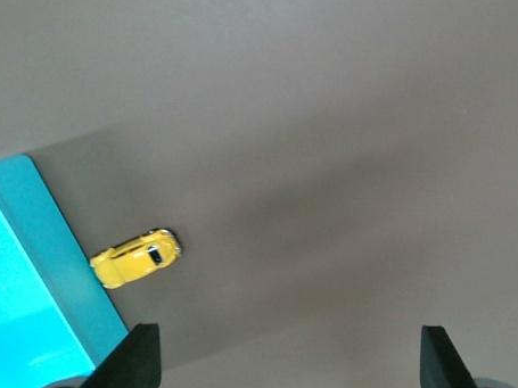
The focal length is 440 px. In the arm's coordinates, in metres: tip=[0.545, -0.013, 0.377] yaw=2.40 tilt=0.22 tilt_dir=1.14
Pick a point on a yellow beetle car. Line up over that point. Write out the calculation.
Yellow beetle car: at (148, 253)
Where the gripper would land: (288, 127)
Offset right in the image ≈ -0.171 m
Offset up in the image ≈ -0.138 m
Image right, in the arm's axes = (cos(yaw), sin(yaw)) = (cos(2.40), sin(2.40)) = (-0.737, 0.675)
Image up, in the arm's axes = (-sin(yaw), cos(yaw)) = (-0.675, -0.737)
Move = offset right × image right + offset up × image up = -0.171 × (-0.737, 0.675) + (-0.138) × (-0.675, -0.737) = (0.219, -0.014) m
Goal = tip + move = (0.545, -0.013) + (0.219, -0.014) = (0.764, -0.027) m
Length of the move = √(0.219² + (-0.014)²) = 0.219 m
Lined up before the move (within 0.02 m)? 0.219 ≥ 0.02, so no
